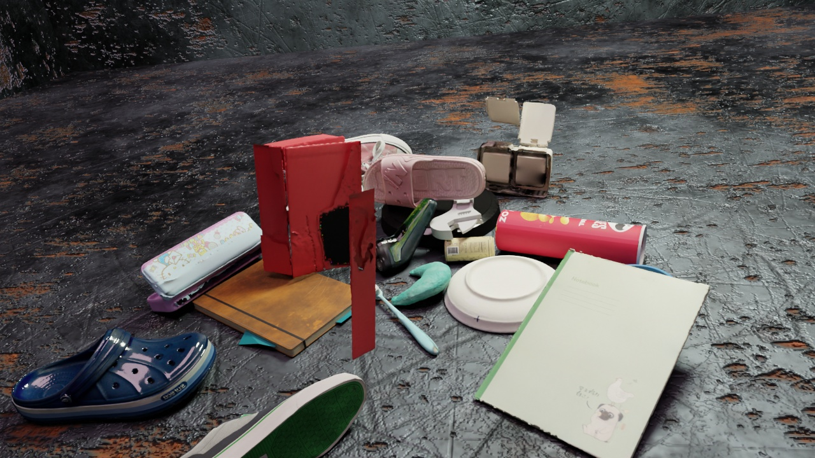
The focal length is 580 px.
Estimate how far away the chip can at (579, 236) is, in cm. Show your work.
Edge pixels: (495, 230), (644, 247)
Actual size parallel to the image plane ≈ 23.6 cm
Apparent size = √((644 − 495)² + (247 − 230)²) = 150 px
Distance from the camera = focal length × actual size / apparent size = 580 × 23.6 / 150 = 91.3 cm
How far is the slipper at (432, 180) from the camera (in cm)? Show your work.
Edge pixels: (362, 180), (486, 181)
Actual size parallel to the image plane ≈ 21.9 cm
Apparent size = √((486 − 362)² + (181 − 180)²) = 124 px
Distance from the camera = focal length × actual size / apparent size = 580 × 21.9 / 124 = 102.4 cm
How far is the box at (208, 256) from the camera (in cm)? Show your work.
Edge pixels: (147, 298), (261, 234)
Actual size parallel to the image plane ≈ 21.6 cm
Apparent size = √((261 − 147)² + (298 − 234)²) = 131 px
Distance from the camera = focal length × actual size / apparent size = 580 × 21.6 / 131 = 95.6 cm
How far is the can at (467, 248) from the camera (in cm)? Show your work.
Edge pixels: (444, 250), (495, 247)
Actual size parallel to the image plane ≈ 8.3 cm
Apparent size = √((495 − 444)² + (250 − 247)²) = 51 px
Distance from the camera = focal length × actual size / apparent size = 580 × 8.3 / 51 = 94.4 cm
